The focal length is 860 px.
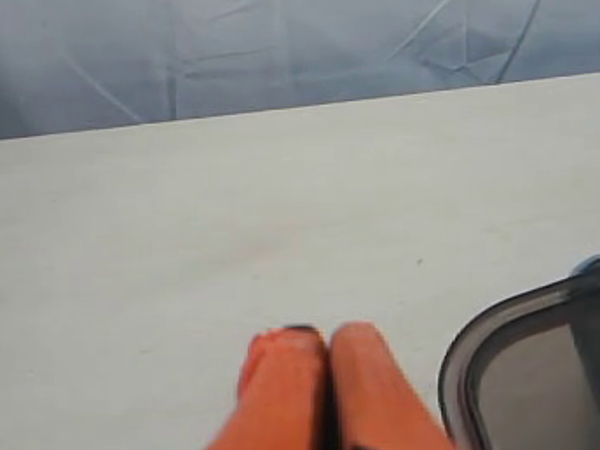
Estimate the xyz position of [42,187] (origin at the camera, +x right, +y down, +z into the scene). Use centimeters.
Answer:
(-18.3, -2.7, 61.4)

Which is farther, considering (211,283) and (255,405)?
(211,283)

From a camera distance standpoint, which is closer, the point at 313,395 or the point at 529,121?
the point at 313,395

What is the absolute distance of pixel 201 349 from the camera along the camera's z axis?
0.442 m

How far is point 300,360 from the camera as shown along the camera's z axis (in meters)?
0.104

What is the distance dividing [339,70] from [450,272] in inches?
11.58

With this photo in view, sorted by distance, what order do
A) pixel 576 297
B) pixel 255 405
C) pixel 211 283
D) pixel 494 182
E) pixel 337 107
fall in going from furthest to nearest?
pixel 337 107 > pixel 494 182 > pixel 211 283 > pixel 576 297 > pixel 255 405

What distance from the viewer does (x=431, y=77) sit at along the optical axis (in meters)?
0.719

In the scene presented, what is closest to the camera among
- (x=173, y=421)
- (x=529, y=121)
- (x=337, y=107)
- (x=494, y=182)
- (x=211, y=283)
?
(x=173, y=421)

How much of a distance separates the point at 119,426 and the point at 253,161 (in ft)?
0.836

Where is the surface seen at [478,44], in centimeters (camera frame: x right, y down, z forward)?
(14.9, -15.0, 70.3)

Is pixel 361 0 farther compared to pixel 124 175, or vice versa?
pixel 361 0

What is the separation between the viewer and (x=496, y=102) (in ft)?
2.133

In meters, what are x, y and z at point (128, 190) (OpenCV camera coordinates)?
(-0.119, -0.024, 0.596)

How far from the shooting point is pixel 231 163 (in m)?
0.614

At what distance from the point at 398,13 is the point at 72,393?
1.346 feet

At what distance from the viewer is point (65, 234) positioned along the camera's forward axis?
1.824ft

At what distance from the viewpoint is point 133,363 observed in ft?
1.443

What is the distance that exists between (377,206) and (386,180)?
1.30 inches

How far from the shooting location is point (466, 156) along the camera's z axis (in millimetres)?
579

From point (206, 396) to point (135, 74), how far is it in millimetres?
386

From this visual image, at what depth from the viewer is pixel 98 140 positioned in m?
0.673

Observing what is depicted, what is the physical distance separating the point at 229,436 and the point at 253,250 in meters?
0.425
